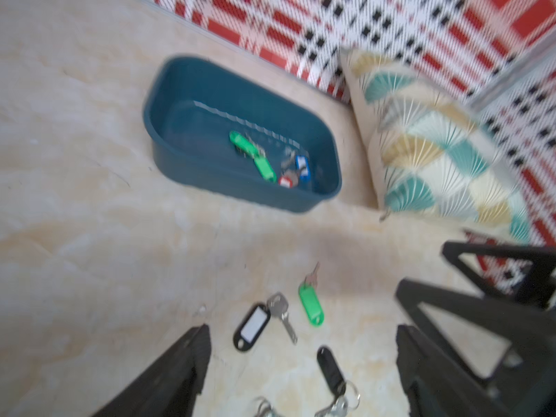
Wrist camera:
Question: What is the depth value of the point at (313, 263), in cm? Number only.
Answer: 32.3

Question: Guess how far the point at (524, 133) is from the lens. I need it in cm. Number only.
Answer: 52.7

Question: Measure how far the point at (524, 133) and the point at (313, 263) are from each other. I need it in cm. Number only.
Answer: 65.5

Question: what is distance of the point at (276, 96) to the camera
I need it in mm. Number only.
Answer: 349

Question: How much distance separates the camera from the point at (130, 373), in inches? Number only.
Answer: 7.9

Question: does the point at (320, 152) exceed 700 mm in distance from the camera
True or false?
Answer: False

